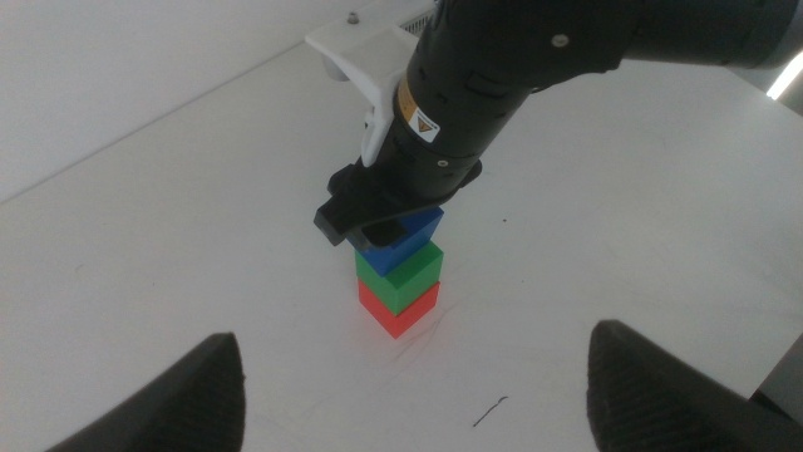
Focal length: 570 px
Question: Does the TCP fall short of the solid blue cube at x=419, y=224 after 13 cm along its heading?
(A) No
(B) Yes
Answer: B

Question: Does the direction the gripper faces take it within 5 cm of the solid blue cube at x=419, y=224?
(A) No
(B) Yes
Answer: A

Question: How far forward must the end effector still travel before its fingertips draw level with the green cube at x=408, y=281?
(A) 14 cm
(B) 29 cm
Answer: B

